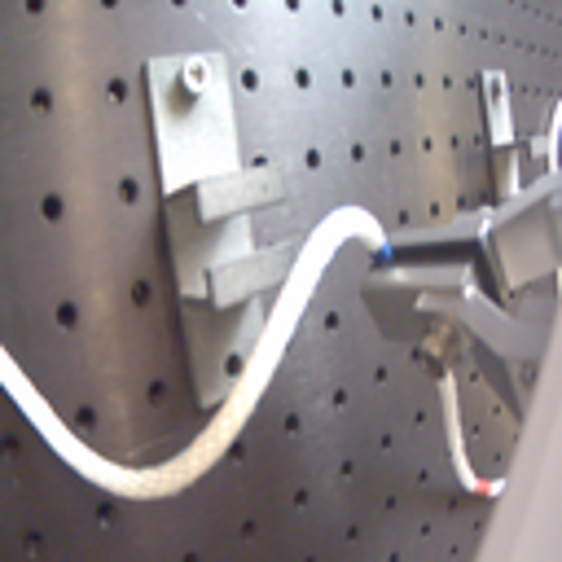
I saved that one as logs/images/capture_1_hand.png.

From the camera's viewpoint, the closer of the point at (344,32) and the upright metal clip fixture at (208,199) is the upright metal clip fixture at (208,199).
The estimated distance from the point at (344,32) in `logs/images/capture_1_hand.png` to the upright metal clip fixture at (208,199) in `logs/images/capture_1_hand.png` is 10.1 cm.
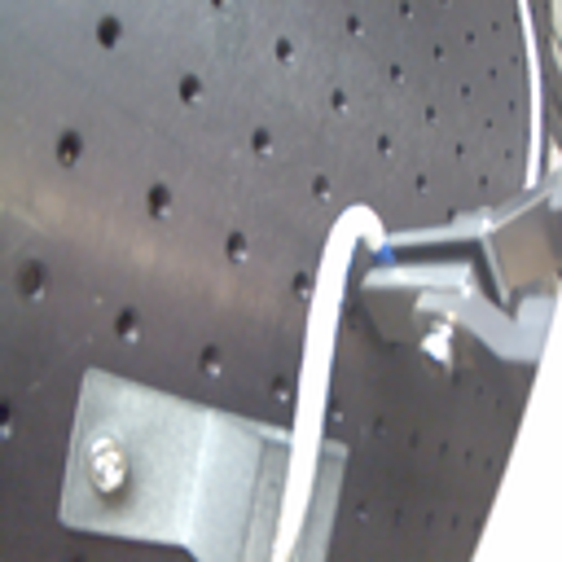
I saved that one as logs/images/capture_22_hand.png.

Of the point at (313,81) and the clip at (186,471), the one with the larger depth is the point at (313,81).
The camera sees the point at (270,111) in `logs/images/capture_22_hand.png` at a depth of 13.2 cm.
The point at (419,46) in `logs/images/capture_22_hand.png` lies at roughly 17.9 cm from the camera.
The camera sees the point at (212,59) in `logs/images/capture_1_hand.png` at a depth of 14.8 cm.
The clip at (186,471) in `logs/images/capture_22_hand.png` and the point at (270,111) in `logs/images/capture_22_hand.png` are 8.0 cm apart.
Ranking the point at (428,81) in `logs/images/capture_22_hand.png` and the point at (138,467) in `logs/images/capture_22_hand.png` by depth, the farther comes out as the point at (428,81) in `logs/images/capture_22_hand.png`.
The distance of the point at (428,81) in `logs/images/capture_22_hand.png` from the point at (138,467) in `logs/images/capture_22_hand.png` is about 15.8 cm.
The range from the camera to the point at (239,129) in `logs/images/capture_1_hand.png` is 15.7 cm.
